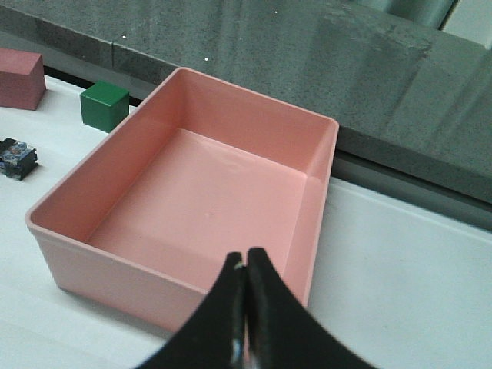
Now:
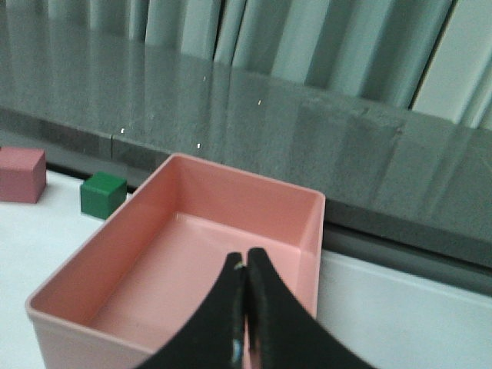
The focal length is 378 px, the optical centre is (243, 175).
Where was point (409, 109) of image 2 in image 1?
[439, 30]
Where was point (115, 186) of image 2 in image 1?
[117, 97]
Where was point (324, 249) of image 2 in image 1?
[331, 177]
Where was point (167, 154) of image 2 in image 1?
[173, 66]
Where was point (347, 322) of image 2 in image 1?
[346, 249]
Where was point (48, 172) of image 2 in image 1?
[46, 78]
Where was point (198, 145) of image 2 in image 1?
[206, 58]
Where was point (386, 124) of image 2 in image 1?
[412, 46]
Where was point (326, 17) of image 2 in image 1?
out of view
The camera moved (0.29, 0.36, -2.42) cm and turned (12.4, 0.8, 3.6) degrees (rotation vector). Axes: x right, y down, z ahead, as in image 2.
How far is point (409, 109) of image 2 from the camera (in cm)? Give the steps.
Same point in image 1: (439, 30)
Lens distortion: small
Corrected for the turn = (439, 30) rotated by (-12.4, -0.8, -3.6) degrees = (415, 108)
Parallax in x = 415 - 409 = 6 px, too small to triangulate
Depth by eye ≈ 107.2 cm
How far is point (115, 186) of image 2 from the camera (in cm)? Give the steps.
Same point in image 1: (117, 97)
Lens distortion: small
Corrected for the turn = (117, 97) rotated by (-12.4, -0.8, -3.6) degrees = (111, 188)
Parallax in x = 111 - 115 = -4 px, too small to triangulate
Depth by eye ≈ 57.2 cm
